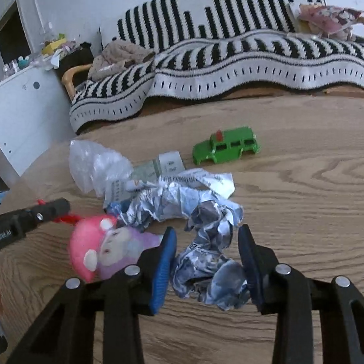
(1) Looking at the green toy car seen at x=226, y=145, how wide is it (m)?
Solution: 0.037 meters
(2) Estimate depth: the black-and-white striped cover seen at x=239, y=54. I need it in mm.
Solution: 692 millimeters
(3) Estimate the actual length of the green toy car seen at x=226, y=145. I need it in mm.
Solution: 78 millimeters
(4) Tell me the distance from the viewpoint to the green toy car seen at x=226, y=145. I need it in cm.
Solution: 22.5 centimeters
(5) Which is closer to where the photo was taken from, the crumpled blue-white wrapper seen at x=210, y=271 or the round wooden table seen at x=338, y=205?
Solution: the crumpled blue-white wrapper
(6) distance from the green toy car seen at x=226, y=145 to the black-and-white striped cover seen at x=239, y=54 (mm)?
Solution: 681 millimeters
